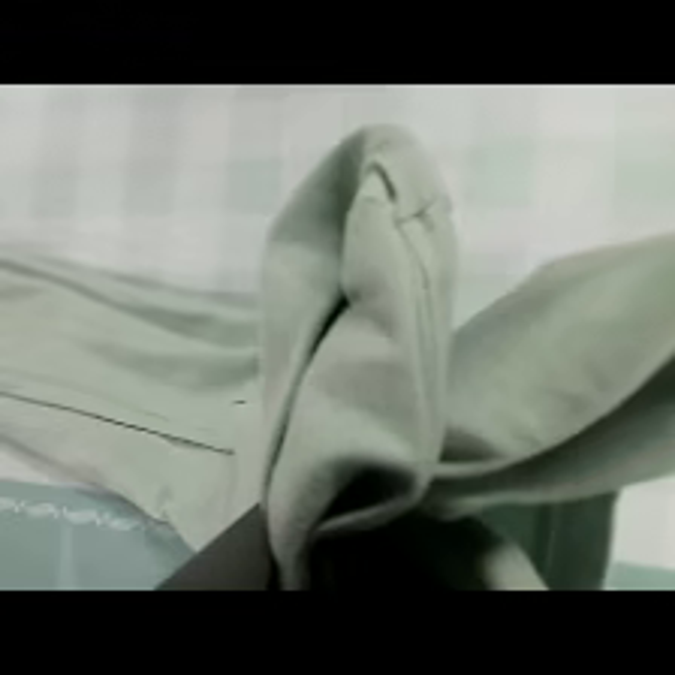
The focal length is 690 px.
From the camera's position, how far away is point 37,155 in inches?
20.65

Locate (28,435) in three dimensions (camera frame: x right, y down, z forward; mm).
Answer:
(-171, 39, 448)

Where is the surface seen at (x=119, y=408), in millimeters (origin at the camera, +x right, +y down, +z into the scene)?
(-111, 21, 442)

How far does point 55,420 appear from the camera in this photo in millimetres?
445

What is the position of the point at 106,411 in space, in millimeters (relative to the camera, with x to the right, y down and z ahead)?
(-119, 23, 442)

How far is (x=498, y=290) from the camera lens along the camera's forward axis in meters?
0.395

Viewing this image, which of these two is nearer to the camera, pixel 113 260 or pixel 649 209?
pixel 649 209

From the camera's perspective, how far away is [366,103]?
433 millimetres

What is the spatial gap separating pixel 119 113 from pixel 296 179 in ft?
0.503

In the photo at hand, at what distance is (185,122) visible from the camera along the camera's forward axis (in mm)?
480

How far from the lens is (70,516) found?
44.2 centimetres

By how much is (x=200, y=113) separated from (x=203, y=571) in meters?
0.406

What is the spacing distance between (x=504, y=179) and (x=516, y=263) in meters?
0.050

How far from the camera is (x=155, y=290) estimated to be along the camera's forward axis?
1.533 ft

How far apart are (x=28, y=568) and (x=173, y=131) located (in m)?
0.310

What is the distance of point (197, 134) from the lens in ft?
1.561

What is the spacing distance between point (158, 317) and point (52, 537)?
0.515 ft

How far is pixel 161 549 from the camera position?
1.379 ft

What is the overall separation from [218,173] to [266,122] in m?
0.046
